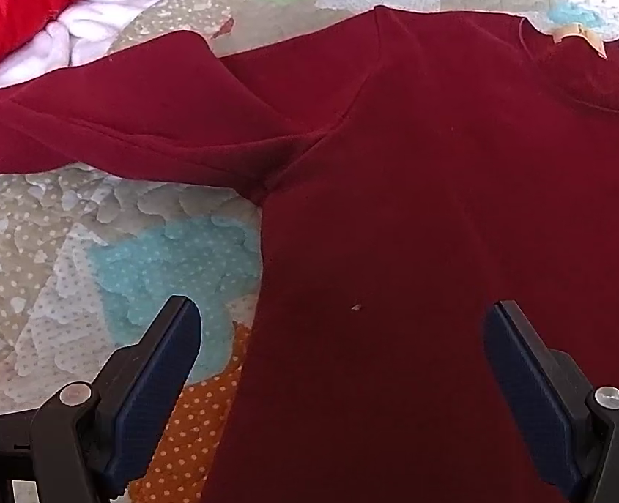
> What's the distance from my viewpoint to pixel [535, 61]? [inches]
10 inches
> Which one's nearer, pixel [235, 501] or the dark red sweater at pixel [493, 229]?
Pixel [235, 501]
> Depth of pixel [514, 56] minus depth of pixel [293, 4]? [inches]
-3 inches
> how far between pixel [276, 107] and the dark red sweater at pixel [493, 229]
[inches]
5 inches
